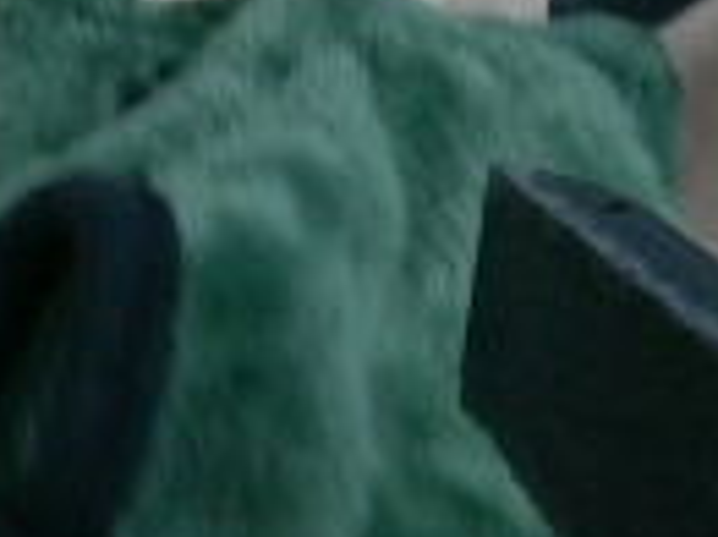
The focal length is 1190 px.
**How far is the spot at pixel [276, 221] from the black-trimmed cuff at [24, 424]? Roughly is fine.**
0.04 metres.

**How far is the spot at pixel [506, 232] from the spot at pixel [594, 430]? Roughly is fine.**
0.02 metres.

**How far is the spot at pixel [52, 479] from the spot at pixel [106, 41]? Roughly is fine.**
0.08 metres.

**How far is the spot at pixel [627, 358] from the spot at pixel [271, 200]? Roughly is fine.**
0.07 metres.

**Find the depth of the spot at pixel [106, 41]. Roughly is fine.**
0.19 metres.

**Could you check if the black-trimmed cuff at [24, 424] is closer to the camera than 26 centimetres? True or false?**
True.

